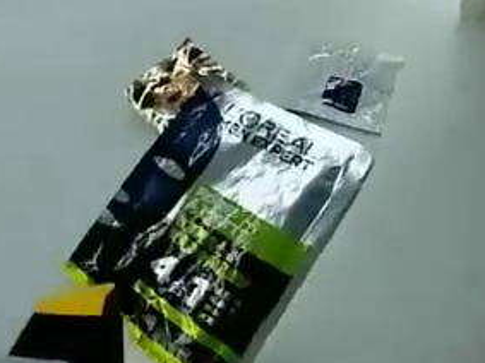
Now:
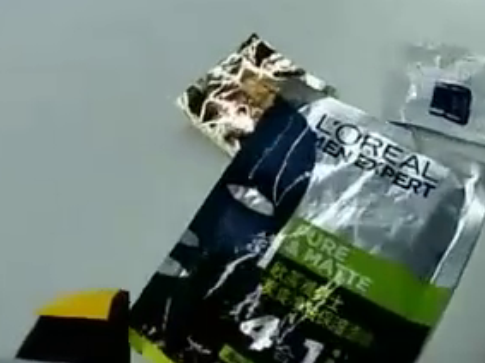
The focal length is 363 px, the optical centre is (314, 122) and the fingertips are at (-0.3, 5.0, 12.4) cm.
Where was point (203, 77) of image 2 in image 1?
[145, 74]
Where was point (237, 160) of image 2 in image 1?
[162, 137]
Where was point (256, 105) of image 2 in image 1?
[182, 95]
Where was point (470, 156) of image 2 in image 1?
[351, 139]
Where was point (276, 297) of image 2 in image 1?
[178, 243]
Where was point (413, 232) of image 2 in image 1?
[291, 199]
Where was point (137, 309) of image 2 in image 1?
[80, 249]
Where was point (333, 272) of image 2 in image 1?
[223, 226]
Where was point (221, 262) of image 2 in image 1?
[145, 216]
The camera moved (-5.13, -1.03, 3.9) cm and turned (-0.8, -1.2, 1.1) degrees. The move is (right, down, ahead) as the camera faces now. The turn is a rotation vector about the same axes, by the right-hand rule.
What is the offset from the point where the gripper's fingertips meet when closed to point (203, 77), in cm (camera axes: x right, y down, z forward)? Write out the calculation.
Same point in image 1: (145, 74)
Lens distortion: too large to triangulate
Estimated depth ≈ 20.6 cm
Right of the camera ≈ -6.6 cm
Down from the camera ≈ -2.6 cm
From the fingertips = (right, down, depth) − fingertips = (-6.6, -2.6, 20.6) − (-0.3, 5.0, 12.4) = (-6.3, -7.6, 8.2) cm
Would the fingertips close on that exact spot? no
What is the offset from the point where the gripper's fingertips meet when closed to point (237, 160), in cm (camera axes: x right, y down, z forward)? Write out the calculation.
Same point in image 1: (162, 137)
Lens distortion: too large to triangulate
Estimated depth ≈ 17.5 cm
Right of the camera = (x − centre x) × depth / focal length = (237 − 314) × 17.5 / 363 = -3.7 cm
Down from the camera = (y − centre y) × depth / focal length = (160 − 122) × 17.5 / 363 = 1.8 cm
From the fingertips = (right, down, depth) − fingertips = (-3.7, 1.8, 17.5) − (-0.3, 5.0, 12.4) = (-3.4, -3.2, 5.1) cm
Would the fingertips close on that exact spot? no
